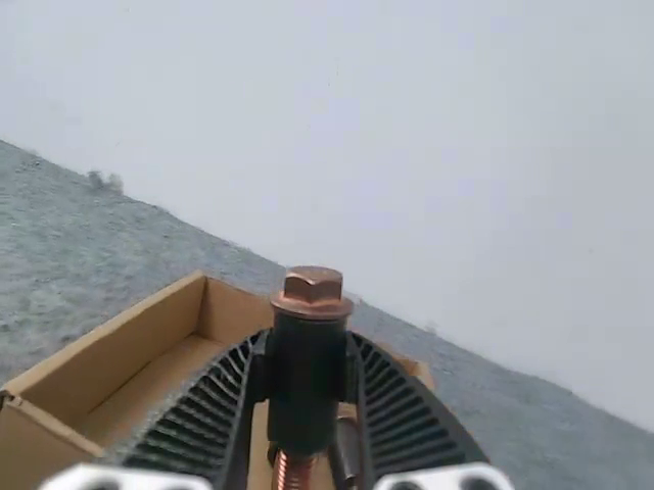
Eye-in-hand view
how far away is the sleeve at (305, 392) from the camera in this shot
I need it in cm. A rough figure will do. Return JSON.
Answer: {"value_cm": 11}
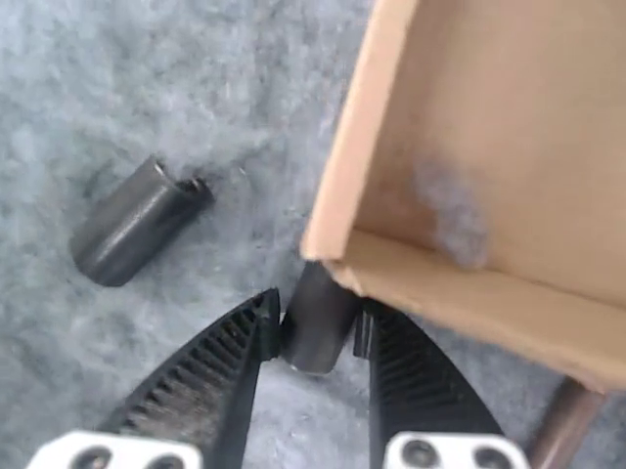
how far away is the cardboard box at (351, 176) from the camera in this shot
I need it in cm. A rough figure will do. Return JSON.
Answer: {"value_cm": 7}
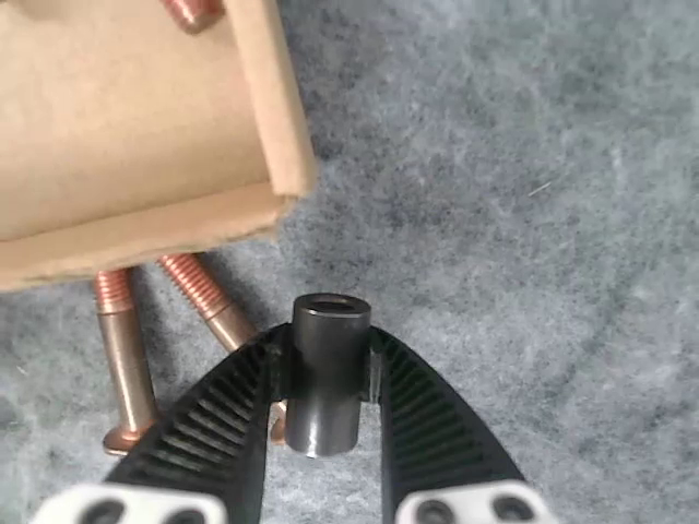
how far away is the cardboard box at (279, 120) from the camera in this shot
I need it in cm. A rough figure will do. Return JSON.
Answer: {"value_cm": 8}
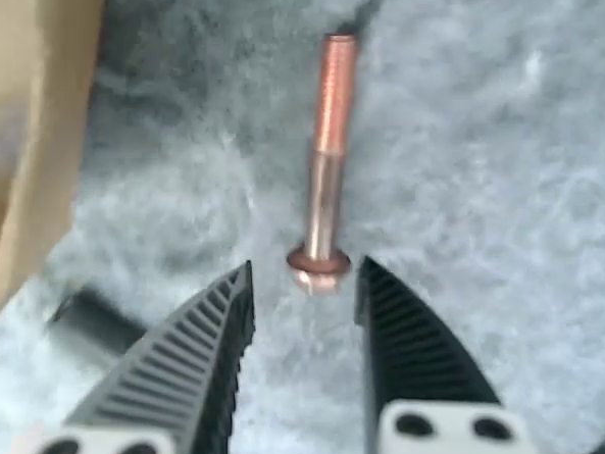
how far away is the spot at pixel (487, 212) from the camera in this shot
I need it in cm. A rough figure will do. Return JSON.
Answer: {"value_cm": 15}
